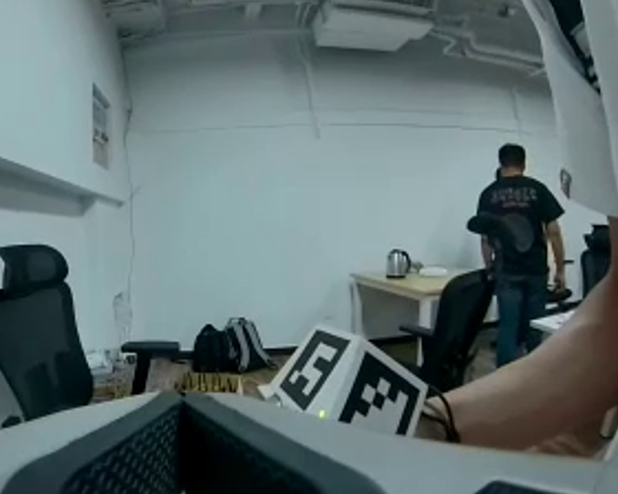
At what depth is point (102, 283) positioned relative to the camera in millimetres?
1825

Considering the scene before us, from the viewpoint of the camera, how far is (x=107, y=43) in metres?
1.73

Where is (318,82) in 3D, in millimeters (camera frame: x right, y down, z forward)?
(143, -1333, 2678)

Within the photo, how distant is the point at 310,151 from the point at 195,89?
103.0 cm

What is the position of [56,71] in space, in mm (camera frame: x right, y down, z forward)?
(-1059, -817, 1083)

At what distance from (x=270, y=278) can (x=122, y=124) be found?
1637 millimetres

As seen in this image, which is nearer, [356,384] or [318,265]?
[356,384]

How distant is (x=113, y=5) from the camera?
164.5 cm

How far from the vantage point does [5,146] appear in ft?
2.48

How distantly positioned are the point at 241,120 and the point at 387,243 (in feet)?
5.09

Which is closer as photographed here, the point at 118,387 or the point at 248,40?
the point at 118,387

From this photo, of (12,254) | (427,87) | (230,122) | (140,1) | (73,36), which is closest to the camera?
(12,254)

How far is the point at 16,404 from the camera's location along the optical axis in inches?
38.25

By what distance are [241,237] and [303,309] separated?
2.524 ft

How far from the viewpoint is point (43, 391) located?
2.852ft

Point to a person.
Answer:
[510, 223]

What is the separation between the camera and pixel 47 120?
1035 mm

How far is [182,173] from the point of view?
235.9 cm
